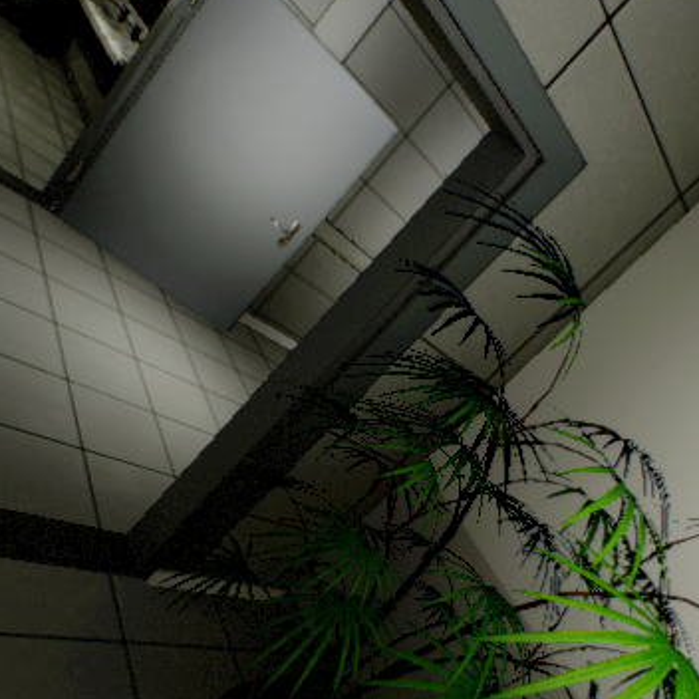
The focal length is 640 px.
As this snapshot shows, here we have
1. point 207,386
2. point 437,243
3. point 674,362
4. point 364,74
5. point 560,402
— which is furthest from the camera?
point 364,74

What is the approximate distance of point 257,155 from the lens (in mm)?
4756

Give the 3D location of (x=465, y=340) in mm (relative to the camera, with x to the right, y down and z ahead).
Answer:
(435, -18, 2383)

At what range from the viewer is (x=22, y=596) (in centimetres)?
202

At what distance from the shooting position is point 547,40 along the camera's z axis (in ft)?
5.92

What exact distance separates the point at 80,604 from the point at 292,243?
3425mm

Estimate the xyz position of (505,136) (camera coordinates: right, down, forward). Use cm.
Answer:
(47, -62, 203)

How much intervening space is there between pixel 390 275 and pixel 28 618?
5.33 ft

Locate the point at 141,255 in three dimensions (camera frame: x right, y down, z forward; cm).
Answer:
(-152, -65, 489)

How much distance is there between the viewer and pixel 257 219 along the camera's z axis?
4.95m

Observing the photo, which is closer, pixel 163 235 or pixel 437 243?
pixel 437 243

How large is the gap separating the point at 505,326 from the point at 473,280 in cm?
33

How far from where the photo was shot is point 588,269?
2.43 meters

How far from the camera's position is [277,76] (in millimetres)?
4571

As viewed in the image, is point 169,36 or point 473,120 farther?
point 473,120

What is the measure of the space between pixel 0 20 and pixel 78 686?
839 cm

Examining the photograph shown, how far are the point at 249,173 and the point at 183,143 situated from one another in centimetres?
47

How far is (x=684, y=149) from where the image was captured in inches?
88.9

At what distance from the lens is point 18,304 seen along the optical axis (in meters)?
3.45

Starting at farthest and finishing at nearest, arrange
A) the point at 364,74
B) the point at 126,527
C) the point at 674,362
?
1. the point at 364,74
2. the point at 126,527
3. the point at 674,362

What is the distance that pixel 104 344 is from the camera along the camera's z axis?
3761mm

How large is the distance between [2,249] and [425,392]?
9.12 feet

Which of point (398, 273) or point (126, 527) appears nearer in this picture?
point (398, 273)
